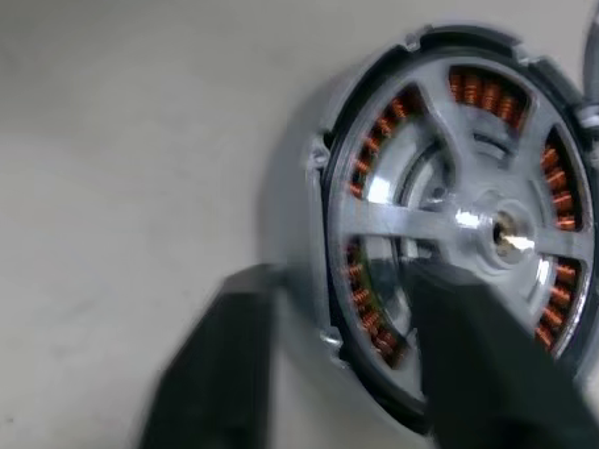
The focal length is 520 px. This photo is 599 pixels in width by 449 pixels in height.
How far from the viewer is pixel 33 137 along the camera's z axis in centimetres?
10.6

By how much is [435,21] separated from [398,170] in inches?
2.79

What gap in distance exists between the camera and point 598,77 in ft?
0.391

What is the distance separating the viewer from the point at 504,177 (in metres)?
0.123

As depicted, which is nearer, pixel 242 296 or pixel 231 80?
pixel 242 296

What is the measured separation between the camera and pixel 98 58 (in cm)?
11.3

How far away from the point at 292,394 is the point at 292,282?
0.028 meters

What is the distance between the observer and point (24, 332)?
0.103 meters

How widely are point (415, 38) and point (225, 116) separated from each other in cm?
4.8

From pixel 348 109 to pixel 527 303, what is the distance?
66 mm

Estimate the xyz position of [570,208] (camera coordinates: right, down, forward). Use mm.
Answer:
(70, -4, 134)

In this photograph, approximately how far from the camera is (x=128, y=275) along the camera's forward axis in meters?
0.113

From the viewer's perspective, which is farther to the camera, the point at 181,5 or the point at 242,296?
the point at 181,5

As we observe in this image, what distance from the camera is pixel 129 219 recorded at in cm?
11.4

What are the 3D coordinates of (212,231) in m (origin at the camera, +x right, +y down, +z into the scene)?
(-0.020, 0.002, 0.122)

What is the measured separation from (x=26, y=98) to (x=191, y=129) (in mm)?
36

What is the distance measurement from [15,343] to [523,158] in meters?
0.121

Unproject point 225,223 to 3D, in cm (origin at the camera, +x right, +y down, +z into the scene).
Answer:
(-1.8, 0.0, 12.3)

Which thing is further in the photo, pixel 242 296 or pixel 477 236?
pixel 477 236

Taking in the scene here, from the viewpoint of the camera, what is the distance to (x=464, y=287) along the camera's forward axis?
8.5 centimetres

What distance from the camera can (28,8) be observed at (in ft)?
0.349
